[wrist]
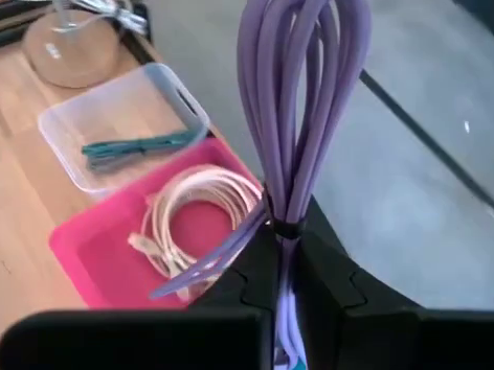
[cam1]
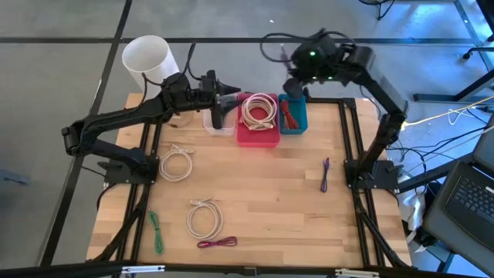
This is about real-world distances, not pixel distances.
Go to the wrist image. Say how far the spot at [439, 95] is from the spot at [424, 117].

Around 0.209 metres, point to point.

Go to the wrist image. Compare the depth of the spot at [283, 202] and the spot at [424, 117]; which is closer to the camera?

That would be the spot at [283, 202].

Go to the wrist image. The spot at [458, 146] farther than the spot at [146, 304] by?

By about 1.309 metres.

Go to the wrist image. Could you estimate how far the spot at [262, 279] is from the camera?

I'd say 0.070 metres.

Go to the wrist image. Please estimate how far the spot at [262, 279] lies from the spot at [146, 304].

Best guess: 0.427 metres.

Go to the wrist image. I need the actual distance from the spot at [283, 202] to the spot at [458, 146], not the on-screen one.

That's roughly 2.010 metres.

